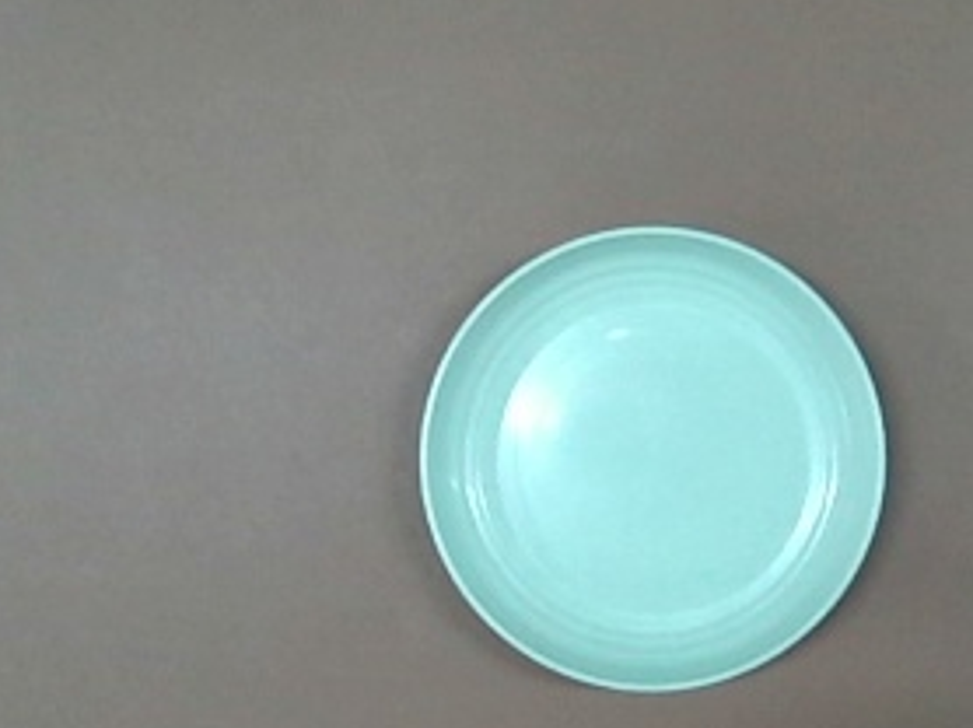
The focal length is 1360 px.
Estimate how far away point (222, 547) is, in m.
0.619
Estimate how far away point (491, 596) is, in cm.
59.6
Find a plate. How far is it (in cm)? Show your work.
Position in the image: (652, 421)
Edges: (421, 460), (883, 460)
Size in the image = 883 - 421 = 462 px
True size ≈ 20.0 cm
Depth = focal length * true size / size in the image = 1360 * 20.0 / 462 = 58.9 cm
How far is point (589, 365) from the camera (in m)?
0.604
